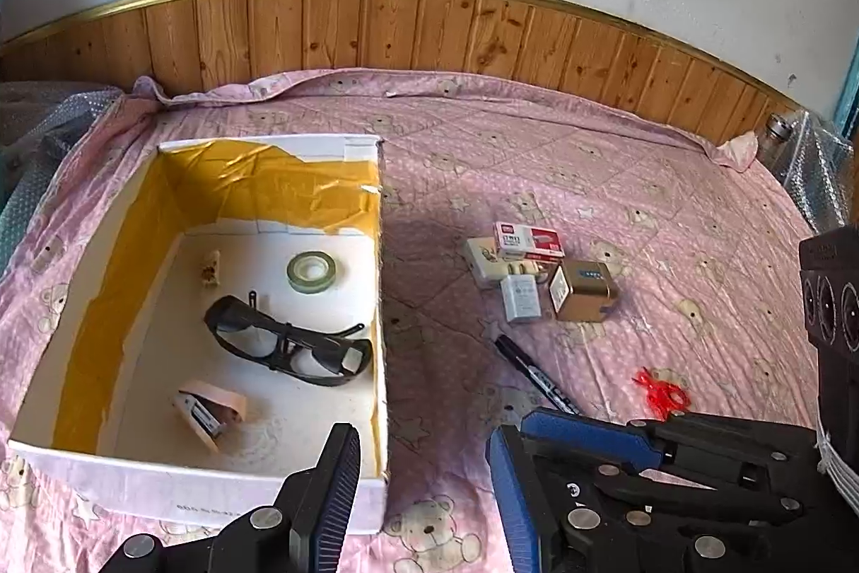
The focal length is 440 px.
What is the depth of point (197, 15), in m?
0.507
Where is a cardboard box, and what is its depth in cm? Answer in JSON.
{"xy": [582, 288], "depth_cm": 39.4}
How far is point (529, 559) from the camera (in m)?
0.071
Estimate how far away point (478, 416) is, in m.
0.348
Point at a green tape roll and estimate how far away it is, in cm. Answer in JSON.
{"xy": [311, 273], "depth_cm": 41.3}
